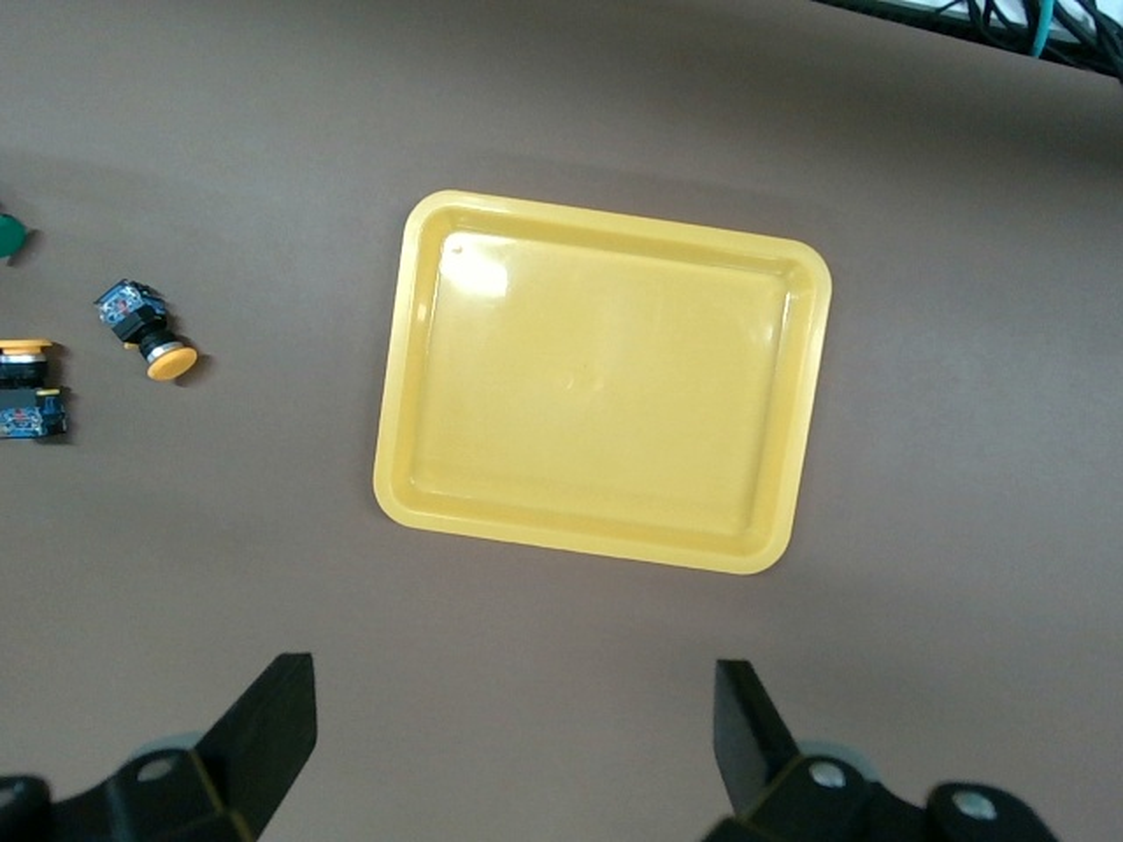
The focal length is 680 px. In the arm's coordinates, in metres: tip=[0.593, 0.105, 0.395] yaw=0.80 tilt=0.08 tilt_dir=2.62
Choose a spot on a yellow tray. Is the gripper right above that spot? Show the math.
Yellow tray: at (602, 376)
Where the gripper would land: (557, 475)
Gap right in the picture ≈ 0.038 m
Gap up in the picture ≈ 0.081 m
Picture right, in the arm's axes = (cos(yaw), sin(yaw)) = (cos(0.80), sin(0.80)) = (0.697, 0.717)
Picture up, in the arm's axes = (-sin(yaw), cos(yaw)) = (-0.717, 0.697)
Move = gap right · picture right + gap up · picture up = 0.038 · (0.697, 0.717) + 0.081 · (-0.717, 0.697) = (-0.032, 0.084) m
Goal = tip + move = (0.593, 0.105) + (-0.032, 0.084) = (0.561, 0.189) m
Length of the move = √((-0.032)² + 0.084²) = 0.090 m
Lined up (within 0.02 m)? 0.090 ≥ 0.02, so no
